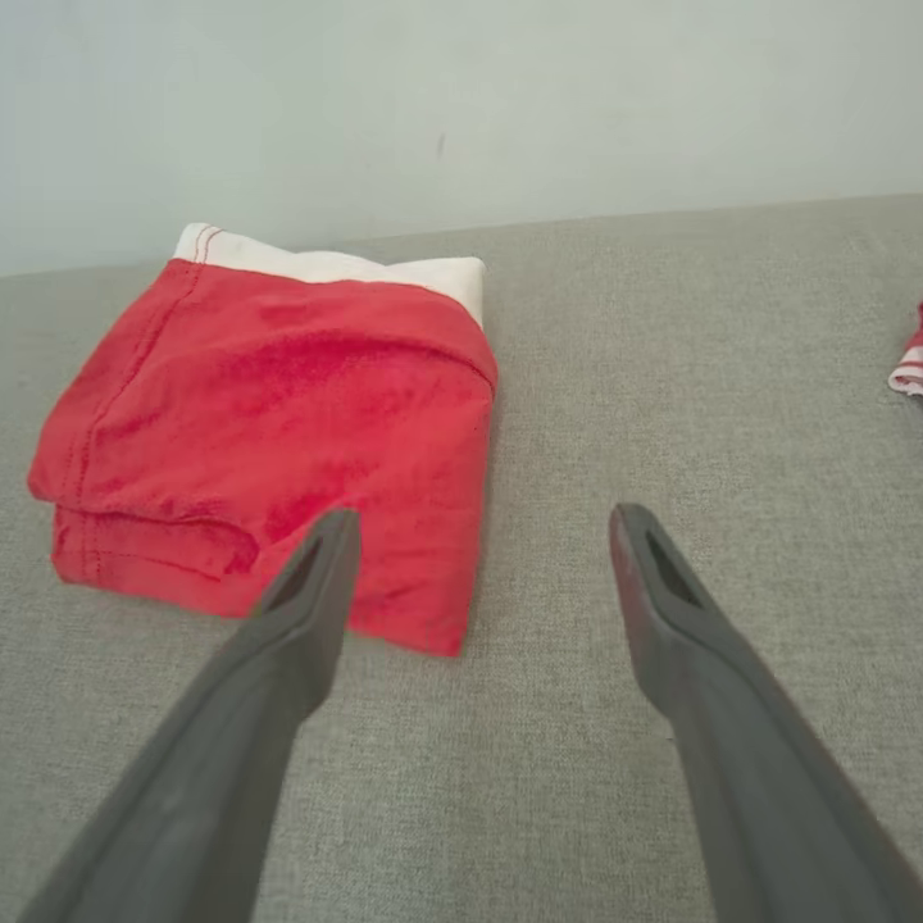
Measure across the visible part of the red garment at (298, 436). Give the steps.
Real size: about 16.6 cm
Edge pixels: (55, 405), (486, 460)
Size in pixels = sqrt((486 - 55)^2 + (460 - 405)^2) = 434 px
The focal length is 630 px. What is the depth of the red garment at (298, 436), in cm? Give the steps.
Depth = focal length * real size / size in pixels = 630 * 16.6 / 434 = 24.1 cm
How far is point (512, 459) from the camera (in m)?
0.26
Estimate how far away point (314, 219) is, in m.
0.58
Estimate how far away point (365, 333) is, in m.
0.24
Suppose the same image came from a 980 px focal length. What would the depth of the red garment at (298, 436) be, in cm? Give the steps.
Depth = focal length * real size / size in pixels = 980 * 16.6 / 434 = 37.5 cm
